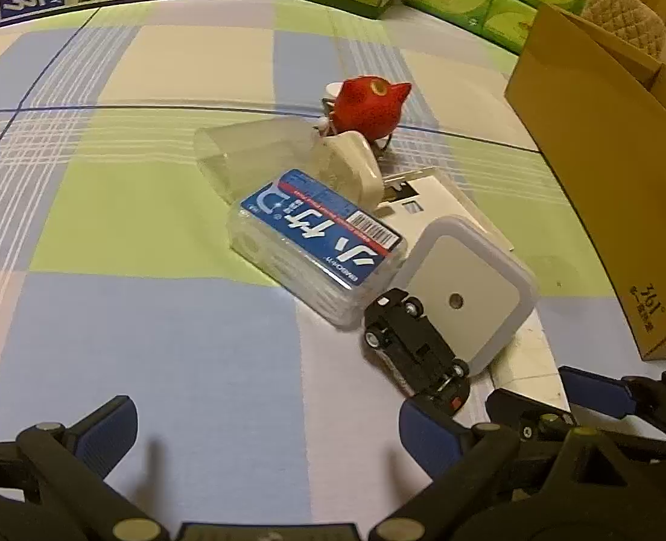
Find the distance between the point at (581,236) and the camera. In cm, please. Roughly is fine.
34 cm
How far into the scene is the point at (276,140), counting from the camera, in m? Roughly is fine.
0.27 m
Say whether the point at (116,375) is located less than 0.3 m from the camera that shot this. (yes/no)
yes
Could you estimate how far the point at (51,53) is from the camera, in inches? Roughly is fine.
14 in
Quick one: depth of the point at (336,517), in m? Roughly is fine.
0.17 m
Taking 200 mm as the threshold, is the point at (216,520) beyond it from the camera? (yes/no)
no
